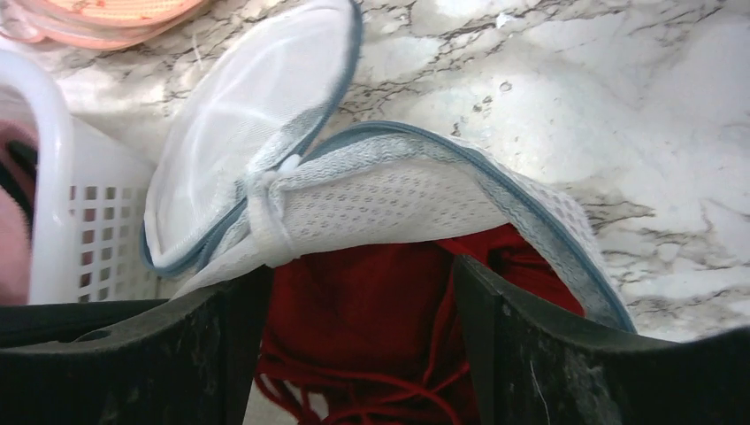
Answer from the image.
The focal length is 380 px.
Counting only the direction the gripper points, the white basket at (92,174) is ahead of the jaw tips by 4.3 centimetres.
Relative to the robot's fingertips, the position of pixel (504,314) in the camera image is lower.
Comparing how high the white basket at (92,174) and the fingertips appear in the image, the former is higher.
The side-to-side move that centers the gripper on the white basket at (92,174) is 12.1 centimetres to the left.
